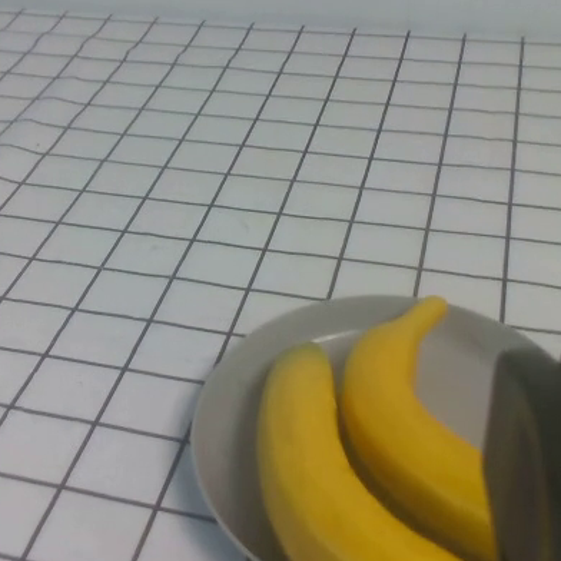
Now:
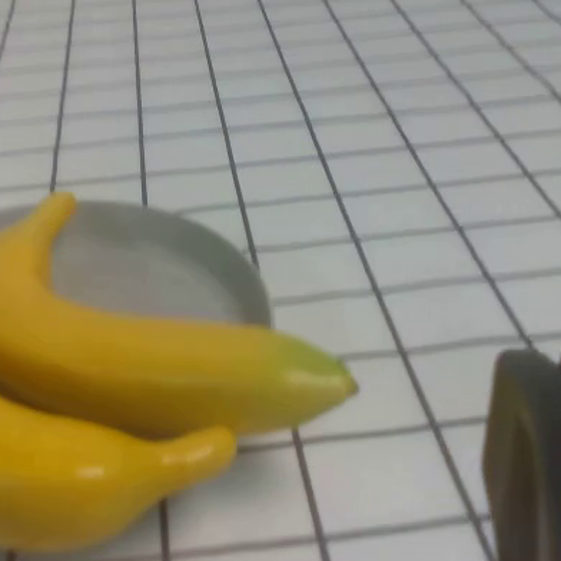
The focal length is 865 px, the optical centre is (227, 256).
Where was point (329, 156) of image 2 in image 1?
out of view
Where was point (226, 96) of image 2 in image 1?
out of view
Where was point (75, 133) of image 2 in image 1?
[445, 217]
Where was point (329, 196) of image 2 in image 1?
out of view
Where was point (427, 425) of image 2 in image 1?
out of view
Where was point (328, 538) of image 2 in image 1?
out of view
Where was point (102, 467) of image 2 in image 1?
out of view
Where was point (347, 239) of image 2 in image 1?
out of view
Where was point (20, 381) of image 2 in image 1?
[387, 483]
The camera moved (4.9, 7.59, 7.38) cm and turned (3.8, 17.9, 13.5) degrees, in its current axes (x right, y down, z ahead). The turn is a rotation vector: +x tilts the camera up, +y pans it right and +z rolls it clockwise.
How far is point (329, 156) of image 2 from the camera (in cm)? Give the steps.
In image 1: out of view, so can't triangulate
Depth by eye ≈ 48.5 cm
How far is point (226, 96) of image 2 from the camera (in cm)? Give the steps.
In image 1: out of view, so can't triangulate
Depth by eye ≈ 56.0 cm
